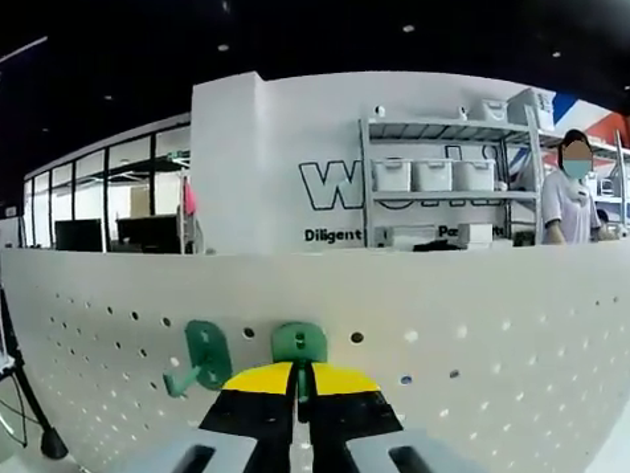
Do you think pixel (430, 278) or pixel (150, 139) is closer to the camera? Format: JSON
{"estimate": "pixel (430, 278)"}

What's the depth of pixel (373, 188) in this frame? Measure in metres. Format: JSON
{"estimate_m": 2.02}

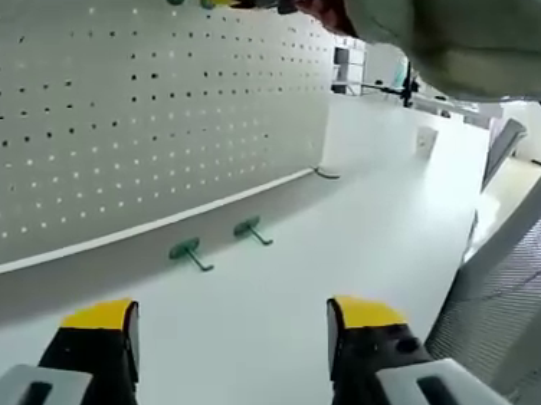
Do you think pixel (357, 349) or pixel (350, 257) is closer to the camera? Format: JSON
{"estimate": "pixel (357, 349)"}

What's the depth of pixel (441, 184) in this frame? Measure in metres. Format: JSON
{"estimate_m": 0.65}

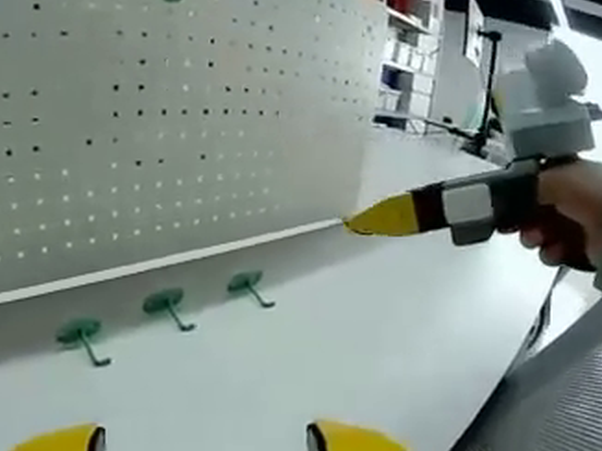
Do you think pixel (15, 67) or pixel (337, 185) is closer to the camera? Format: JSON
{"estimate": "pixel (15, 67)"}

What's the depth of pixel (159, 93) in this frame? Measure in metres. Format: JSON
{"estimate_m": 0.35}

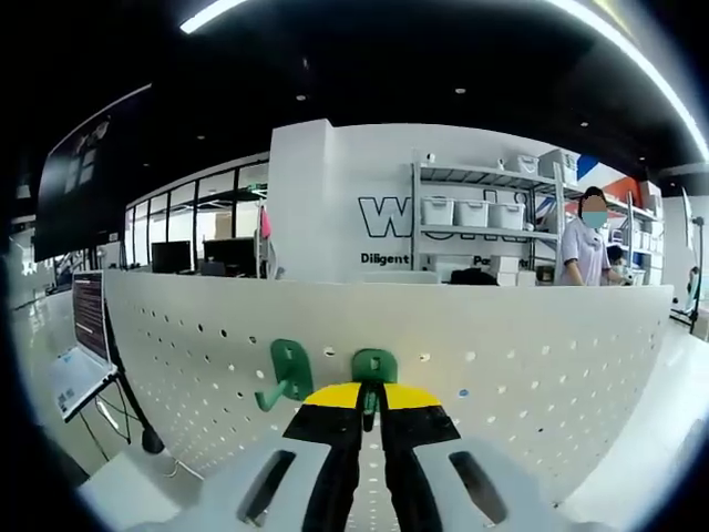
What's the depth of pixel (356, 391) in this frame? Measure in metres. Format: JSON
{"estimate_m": 0.09}

